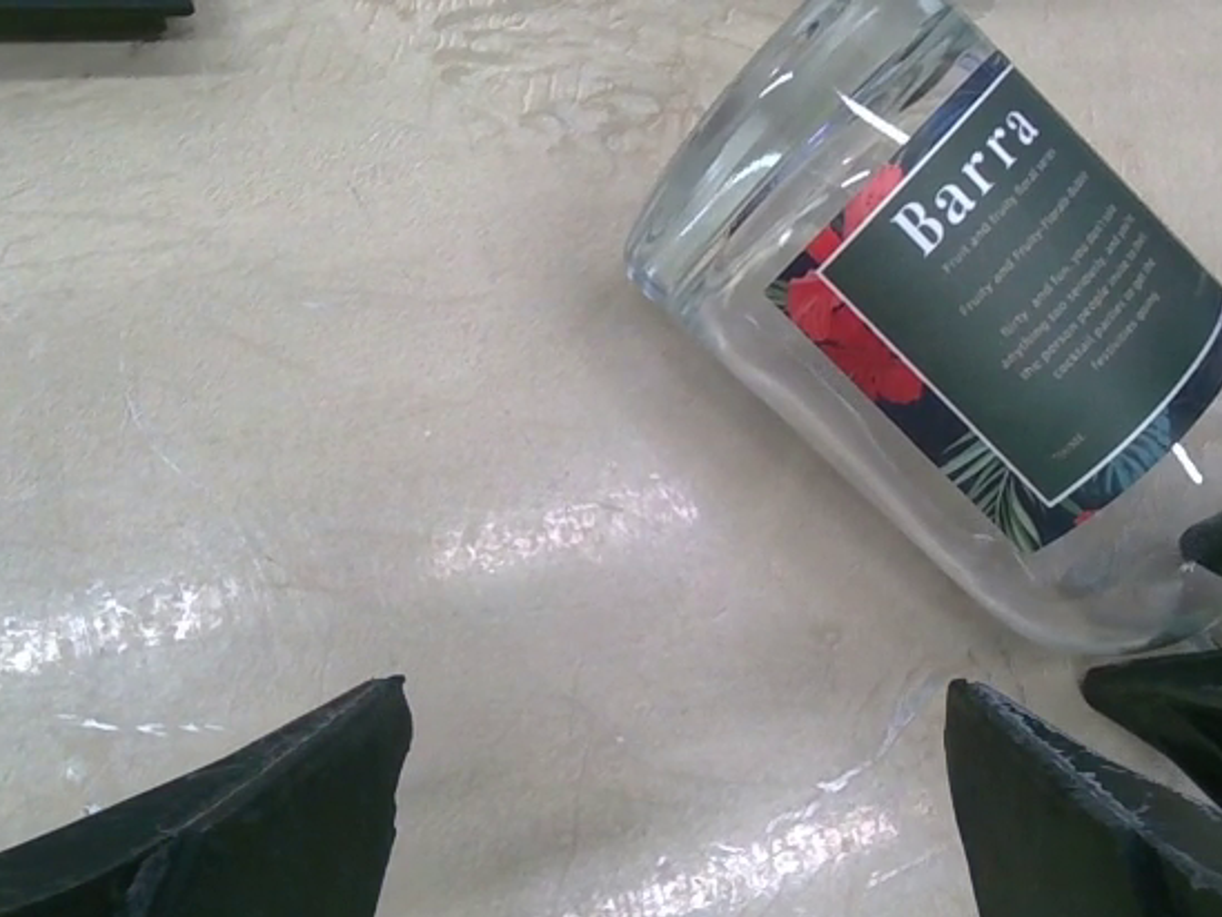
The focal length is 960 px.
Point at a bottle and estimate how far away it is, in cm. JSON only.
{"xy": [898, 245], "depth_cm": 19.1}
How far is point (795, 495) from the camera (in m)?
0.261
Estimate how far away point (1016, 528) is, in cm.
21.2
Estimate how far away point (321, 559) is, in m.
0.223
